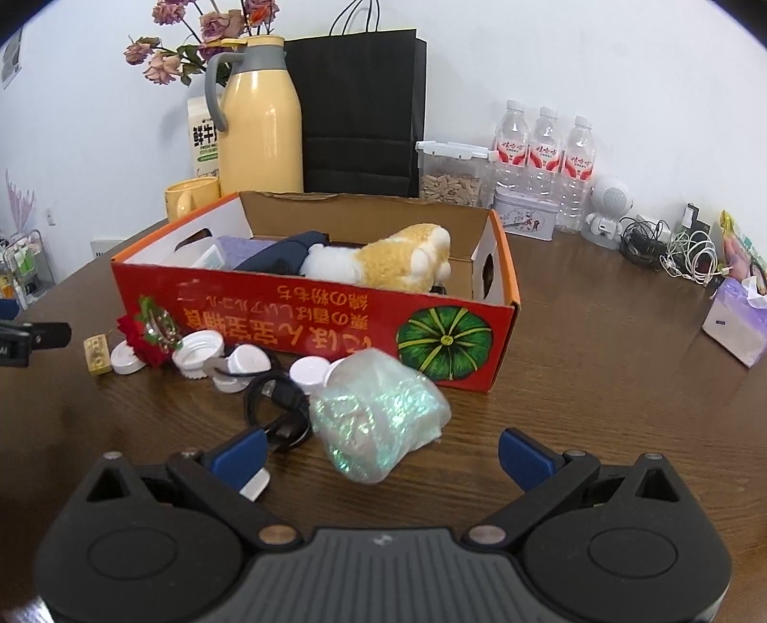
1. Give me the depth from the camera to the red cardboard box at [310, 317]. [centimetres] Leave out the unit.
23.0
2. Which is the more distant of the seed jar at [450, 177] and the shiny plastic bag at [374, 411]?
seed jar
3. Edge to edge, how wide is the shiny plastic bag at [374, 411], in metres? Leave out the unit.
0.057
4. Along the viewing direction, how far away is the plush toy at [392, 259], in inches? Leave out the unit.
9.9
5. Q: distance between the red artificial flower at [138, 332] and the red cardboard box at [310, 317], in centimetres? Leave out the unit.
13.3
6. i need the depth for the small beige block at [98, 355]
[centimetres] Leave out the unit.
22.7
